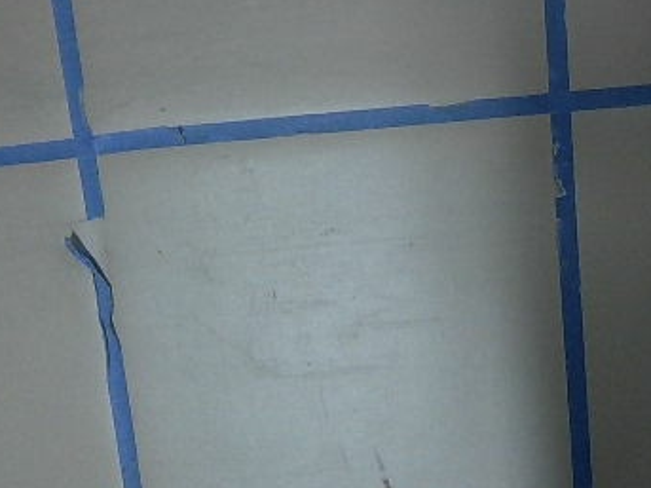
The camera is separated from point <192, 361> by 48 centimeters.
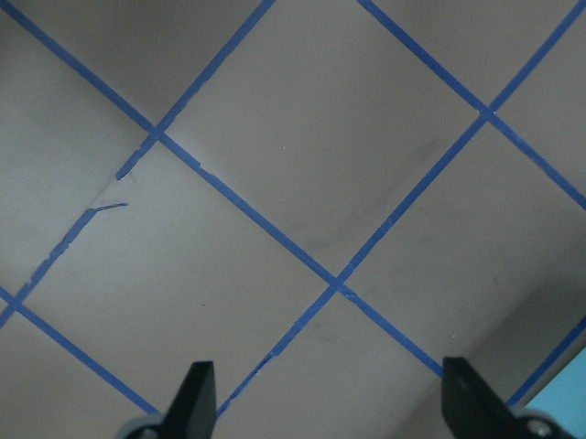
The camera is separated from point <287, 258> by 46 centimeters.
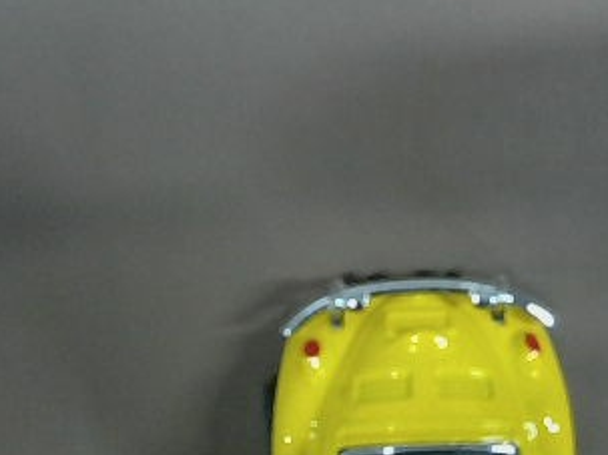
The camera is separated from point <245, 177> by 15 centimeters.
